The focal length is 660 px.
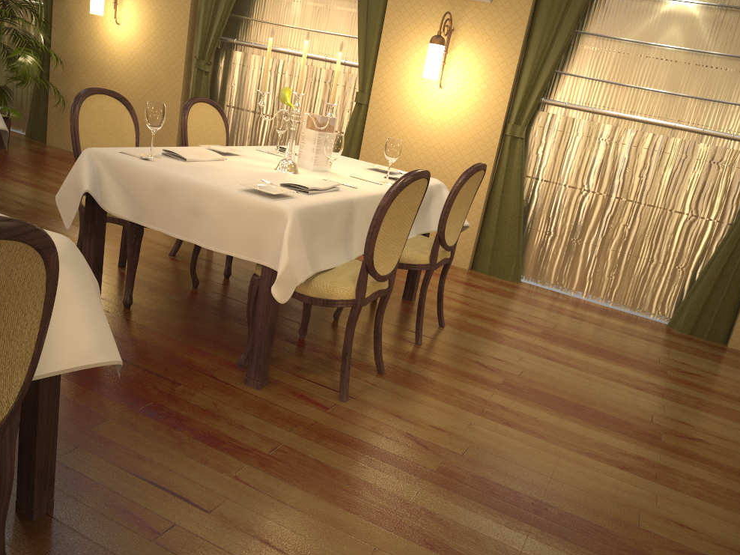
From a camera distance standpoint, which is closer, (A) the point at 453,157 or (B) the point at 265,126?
(A) the point at 453,157

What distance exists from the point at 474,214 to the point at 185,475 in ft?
11.3

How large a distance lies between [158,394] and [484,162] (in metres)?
3.21

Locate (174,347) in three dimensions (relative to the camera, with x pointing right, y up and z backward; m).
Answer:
(-0.84, -0.30, -2.86)

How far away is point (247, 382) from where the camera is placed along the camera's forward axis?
8.69 feet

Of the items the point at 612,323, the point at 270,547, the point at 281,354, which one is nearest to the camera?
the point at 270,547

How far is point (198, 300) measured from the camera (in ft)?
11.3

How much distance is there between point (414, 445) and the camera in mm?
2454

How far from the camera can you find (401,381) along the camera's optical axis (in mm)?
2960

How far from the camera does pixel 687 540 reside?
220 cm

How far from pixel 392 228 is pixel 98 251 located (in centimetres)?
131

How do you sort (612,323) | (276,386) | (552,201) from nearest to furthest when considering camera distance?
1. (276,386)
2. (612,323)
3. (552,201)

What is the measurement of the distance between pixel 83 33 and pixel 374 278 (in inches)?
203

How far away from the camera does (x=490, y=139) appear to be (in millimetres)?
4861

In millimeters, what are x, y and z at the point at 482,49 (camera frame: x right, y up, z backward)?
(808, 1638, -4767)

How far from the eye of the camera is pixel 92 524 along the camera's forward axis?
176 centimetres

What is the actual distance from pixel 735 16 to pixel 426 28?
2.05 meters

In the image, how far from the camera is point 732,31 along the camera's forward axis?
14.1 feet

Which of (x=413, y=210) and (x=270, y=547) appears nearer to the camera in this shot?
(x=270, y=547)

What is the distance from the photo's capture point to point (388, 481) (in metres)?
2.20

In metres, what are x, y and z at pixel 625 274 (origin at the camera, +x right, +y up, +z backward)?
(1.85, 0.02, -4.80)

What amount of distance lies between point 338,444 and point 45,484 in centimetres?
97

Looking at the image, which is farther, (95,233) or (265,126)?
(265,126)
